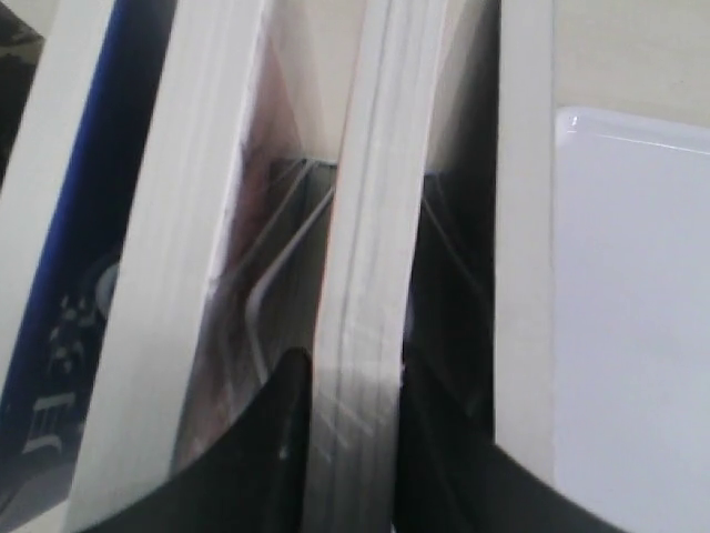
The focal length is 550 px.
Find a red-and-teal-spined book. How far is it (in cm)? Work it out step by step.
Position in the image: (366, 222)
Endpoints: (326, 261), (409, 270)
Size in the image = √((409 - 326)² + (270 - 261)²) = 83 px
Physical size ≈ 1.5 cm
Distance from the camera = focal length · physical size / size in the image = 550 · 1.5 / 83 = 9.9 cm
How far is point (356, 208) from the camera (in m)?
0.10
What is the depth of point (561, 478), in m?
0.29
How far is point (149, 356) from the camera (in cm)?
9.5
